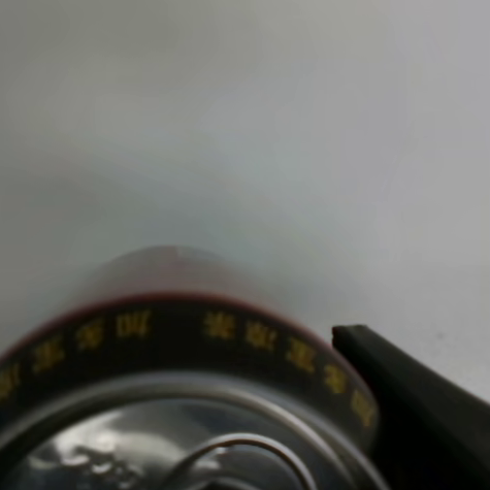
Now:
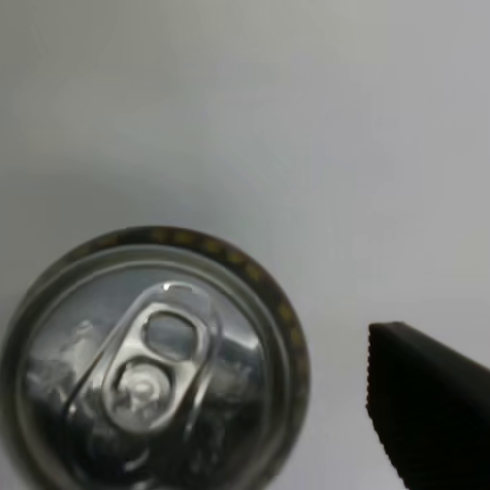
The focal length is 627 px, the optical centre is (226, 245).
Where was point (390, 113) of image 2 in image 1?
[427, 74]
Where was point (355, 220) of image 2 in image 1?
[386, 203]
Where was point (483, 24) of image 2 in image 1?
out of view
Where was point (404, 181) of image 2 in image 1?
[445, 156]
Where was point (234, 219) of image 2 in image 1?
[239, 203]
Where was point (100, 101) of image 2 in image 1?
[75, 59]
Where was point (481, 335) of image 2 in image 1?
out of view
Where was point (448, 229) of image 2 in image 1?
out of view
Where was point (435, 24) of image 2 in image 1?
out of view
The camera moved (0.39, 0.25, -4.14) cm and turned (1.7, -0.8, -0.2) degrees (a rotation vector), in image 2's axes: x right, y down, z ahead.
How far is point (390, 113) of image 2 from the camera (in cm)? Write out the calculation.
Same point in image 1: (427, 74)
Lens distortion: small
With the camera's turn undone = (427, 74) rotated by (-1.7, 0.8, 0.2) degrees = (436, 94)
Parallax in x = 436 − 390 = 46 px
Pixels from centre = 436 − 226 = 210 px
Depth = (focal length × move right − pixels from centre × move ahead) ÷ parallax = (627 × 0.39 − 210 × (-4.14)) ÷ 46 = (244.53 − (-869.4)) ÷ 46 = 1113.93 ÷ 46 = 24.2 cm
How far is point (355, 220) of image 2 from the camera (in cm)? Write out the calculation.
Same point in image 1: (386, 203)
Lens distortion: small
With the camera's turn undone = (386, 203) rotated by (-1.7, 0.8, 0.2) degrees = (395, 222)
Parallax in x = 395 − 355 = 40 px
Pixels from centre = 395 − 226 = 169 px
Depth = (focal length × move right − pixels from centre × move ahead) ÷ parallax = (627 × 0.39 − 169 × (-4.14)) ÷ 40 = (244.53 − (-699.66)) ÷ 40 = 944.19 ÷ 40 = 23.6 cm
